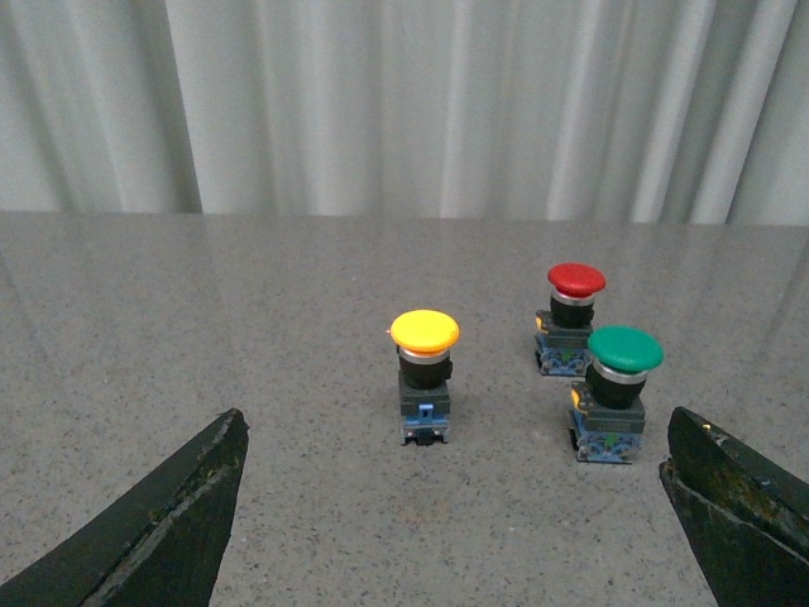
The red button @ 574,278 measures four centimetres across.
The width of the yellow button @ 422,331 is four centimetres.
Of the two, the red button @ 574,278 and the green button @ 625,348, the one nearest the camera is the green button.
